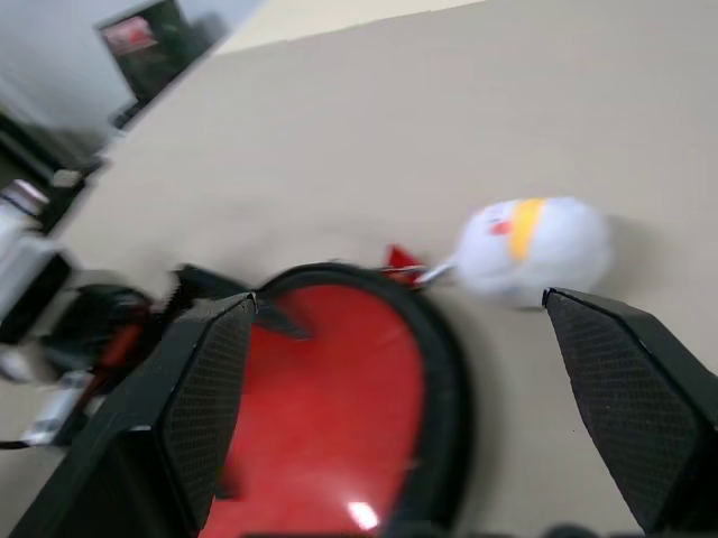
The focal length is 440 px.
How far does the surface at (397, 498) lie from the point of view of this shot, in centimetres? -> Roughly 17.1 centimetres
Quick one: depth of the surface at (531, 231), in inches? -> Roughly 7.3 inches
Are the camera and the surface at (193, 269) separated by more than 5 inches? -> Yes
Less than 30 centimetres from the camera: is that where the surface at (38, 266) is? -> Yes
